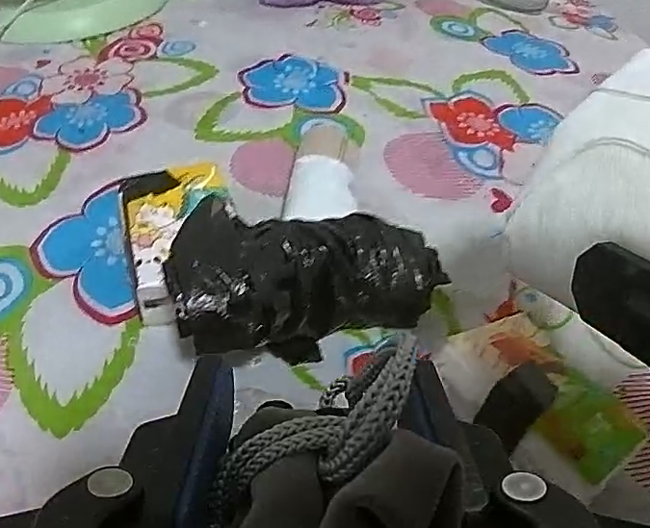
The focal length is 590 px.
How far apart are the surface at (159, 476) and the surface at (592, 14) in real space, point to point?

0.66 metres

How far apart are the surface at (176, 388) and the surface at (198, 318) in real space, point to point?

0.04 metres

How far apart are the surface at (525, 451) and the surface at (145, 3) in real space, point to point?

0.47 metres

